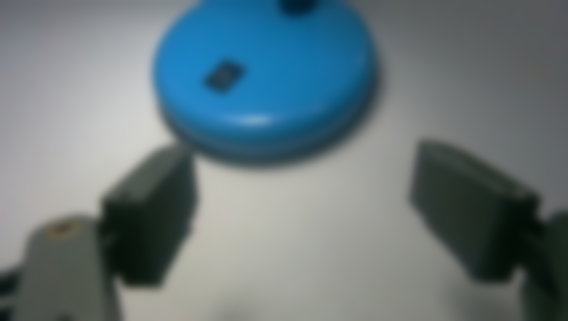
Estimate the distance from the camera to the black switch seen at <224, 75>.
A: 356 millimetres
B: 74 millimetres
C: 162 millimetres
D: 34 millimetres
C
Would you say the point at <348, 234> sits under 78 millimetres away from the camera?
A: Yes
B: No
B
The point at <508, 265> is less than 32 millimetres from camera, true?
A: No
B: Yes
A
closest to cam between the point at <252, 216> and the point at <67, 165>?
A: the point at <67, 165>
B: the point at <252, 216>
B
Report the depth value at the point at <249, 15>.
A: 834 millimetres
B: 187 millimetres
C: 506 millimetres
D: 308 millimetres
B
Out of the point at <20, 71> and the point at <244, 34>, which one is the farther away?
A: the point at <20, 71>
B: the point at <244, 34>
A
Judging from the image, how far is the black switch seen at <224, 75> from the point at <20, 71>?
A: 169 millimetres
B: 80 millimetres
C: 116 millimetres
A
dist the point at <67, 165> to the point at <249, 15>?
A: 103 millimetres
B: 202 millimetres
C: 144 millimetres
C
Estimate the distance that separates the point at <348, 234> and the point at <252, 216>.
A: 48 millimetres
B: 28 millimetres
A
